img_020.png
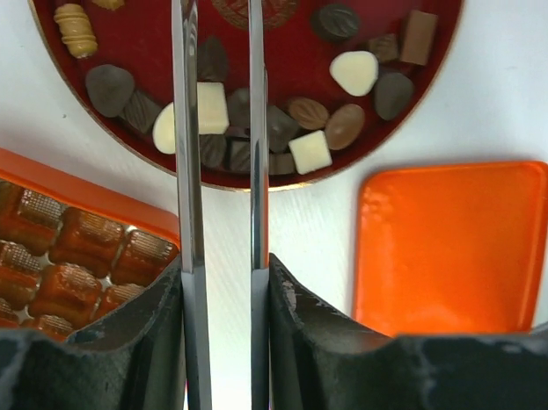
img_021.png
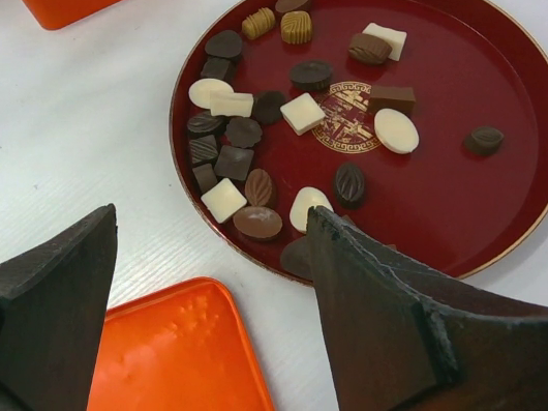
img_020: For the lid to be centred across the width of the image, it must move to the left.
